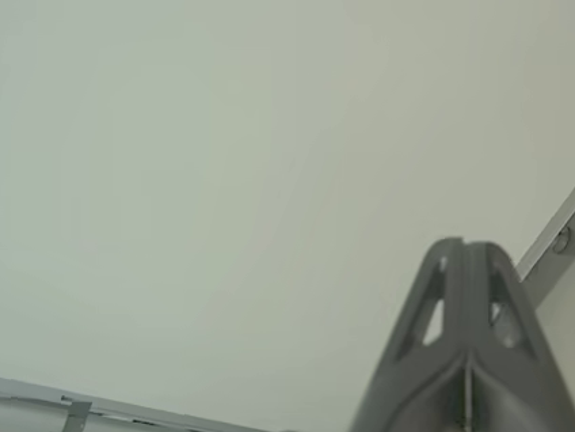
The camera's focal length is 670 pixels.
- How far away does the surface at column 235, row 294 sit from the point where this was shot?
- 79 centimetres
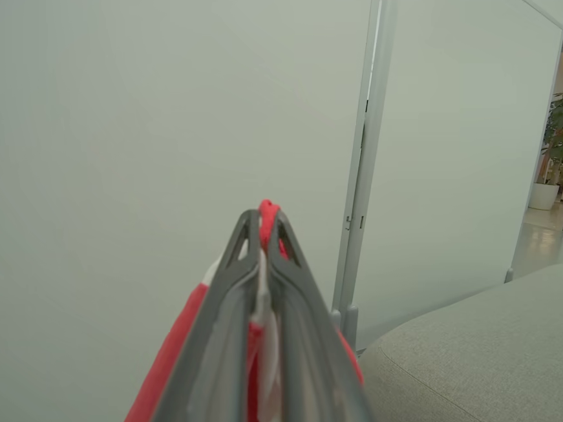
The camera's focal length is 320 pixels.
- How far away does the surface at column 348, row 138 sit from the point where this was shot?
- 77 centimetres
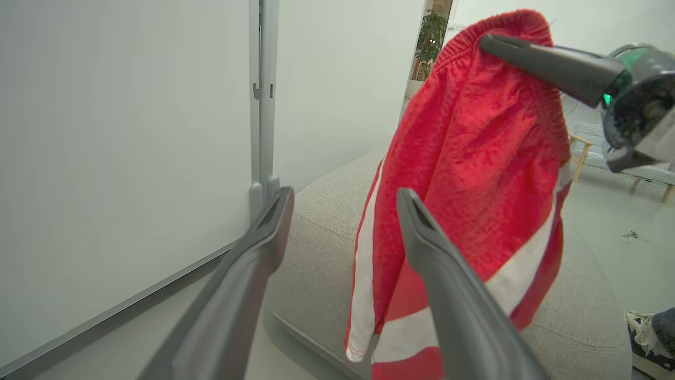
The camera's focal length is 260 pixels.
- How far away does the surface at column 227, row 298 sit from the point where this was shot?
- 6 centimetres
